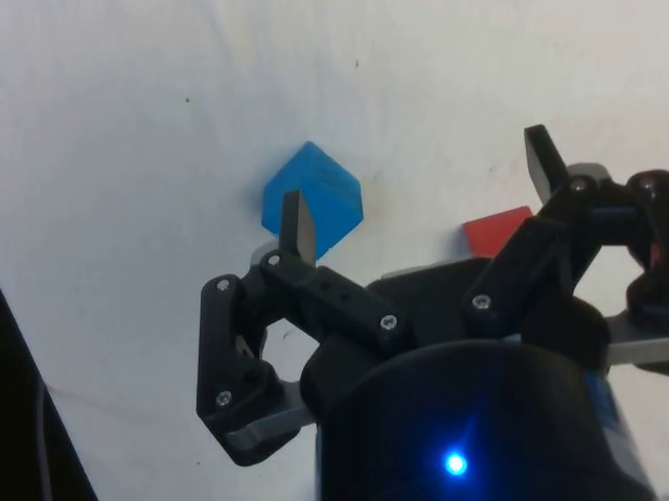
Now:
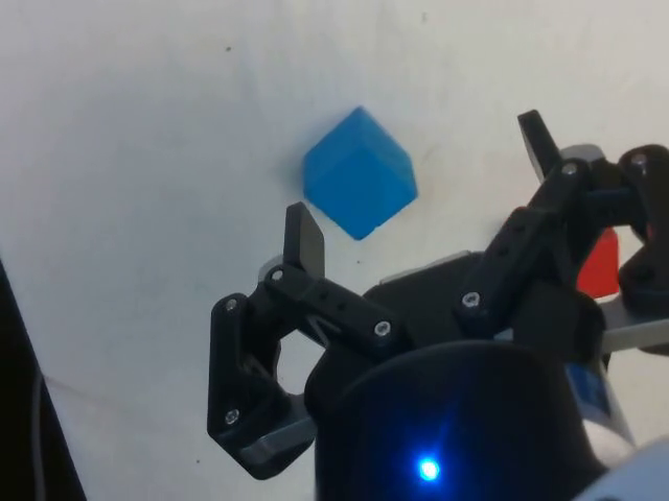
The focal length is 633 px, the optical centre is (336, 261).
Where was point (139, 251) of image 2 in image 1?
[122, 273]
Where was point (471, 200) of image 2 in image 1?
[417, 220]
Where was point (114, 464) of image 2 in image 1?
[115, 463]
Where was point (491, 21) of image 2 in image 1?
[418, 66]
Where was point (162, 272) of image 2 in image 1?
[144, 292]
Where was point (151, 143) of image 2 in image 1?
[125, 180]
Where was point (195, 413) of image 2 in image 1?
[185, 416]
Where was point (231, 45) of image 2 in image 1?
[189, 97]
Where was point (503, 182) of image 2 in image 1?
[444, 203]
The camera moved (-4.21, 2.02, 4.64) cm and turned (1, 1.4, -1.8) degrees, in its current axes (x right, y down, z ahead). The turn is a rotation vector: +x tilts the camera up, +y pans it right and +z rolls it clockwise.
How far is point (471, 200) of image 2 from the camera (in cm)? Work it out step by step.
Same point in image 1: (417, 220)
Lens distortion: small
With the camera's turn undone = (417, 220) rotated by (-1, -1.4, 1.8) degrees = (402, 233)
Disparity in x = 402 − 471 = -69 px
Pixels from centre = 402 − 336 = 66 px
Depth = (focal length × move right − pixels from centre × move ahead) ÷ disparity = (633 × (-4.21) − 66 × 4.64) ÷ (-69) = (-2664.93 − 306.24) ÷ (-69) = -2971.17 ÷ (-69) = 43.1 cm
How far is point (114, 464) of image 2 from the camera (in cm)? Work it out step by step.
Same point in image 1: (115, 463)
Lens distortion: small
With the camera's turn undone = (115, 463) rotated by (-1, -1.4, 1.8) degrees = (90, 470)
Disparity in x = 90 − 114 = -24 px
Pixels from centre = 90 − 336 = -246 px
Depth = (focal length × move right − pixels from centre × move ahead) ÷ disparity = (633 × (-4.21) − (-246) × 4.64) ÷ (-24) = (-2664.93 − (-1141.44)) ÷ (-24) = -1523.49 ÷ (-24) = 63.5 cm
